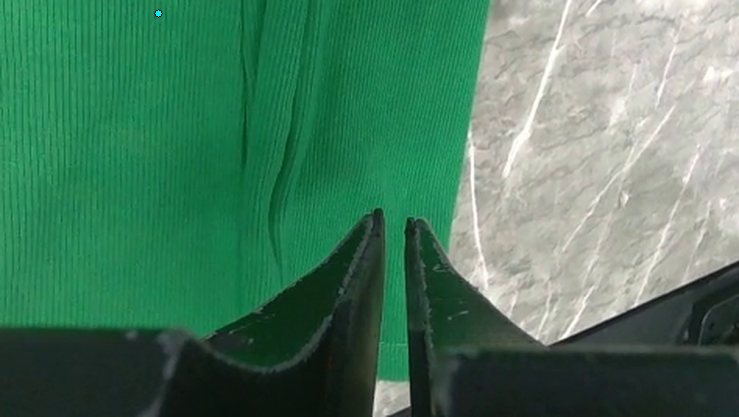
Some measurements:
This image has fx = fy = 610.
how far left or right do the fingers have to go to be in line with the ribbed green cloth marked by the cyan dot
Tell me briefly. 6.9 cm to the left, approximately.
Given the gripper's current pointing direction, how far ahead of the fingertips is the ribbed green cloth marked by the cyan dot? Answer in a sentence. I'd say 5.9 cm.
